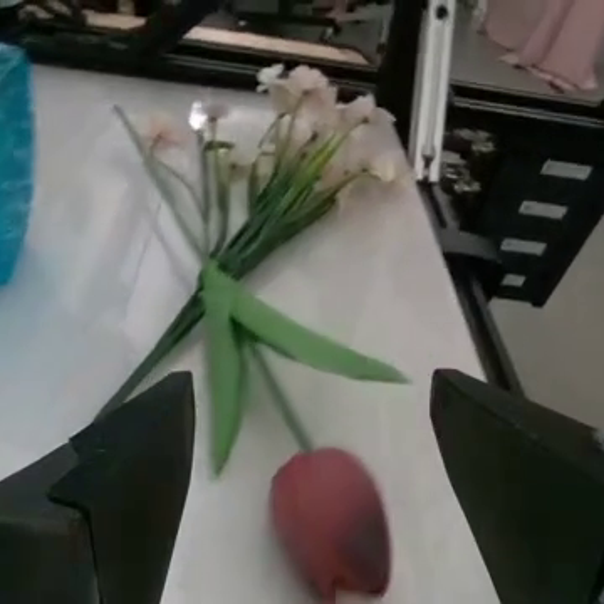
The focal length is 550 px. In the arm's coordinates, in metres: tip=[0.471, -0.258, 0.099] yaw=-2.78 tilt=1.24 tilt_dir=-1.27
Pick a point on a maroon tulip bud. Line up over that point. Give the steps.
Maroon tulip bud: at (331, 520)
Spot straight below the gripper: (239, 599)
Error right in the picture: about 0.022 m
Error up in the picture: about 0.011 m
Picture right, in the arm's axes = (cos(yaw), sin(yaw)) = (cos(-2.78), sin(-2.78)) = (-0.935, -0.354)
Picture up, in the arm's axes = (-sin(yaw), cos(yaw)) = (0.354, -0.935)
Move = error right * picture right + error up * picture up = 0.022 * (-0.935, -0.354) + 0.011 * (0.354, -0.935) = (-0.017, -0.018) m
New position = tip + move = (0.471, -0.258) + (-0.017, -0.018) = (0.454, -0.276) m
Distance to move = sqrt((-0.017)^2 + (-0.018)^2) = 0.025 m
Lined up before moving (within 0.02 m)? 0.025 >= 0.02, so no
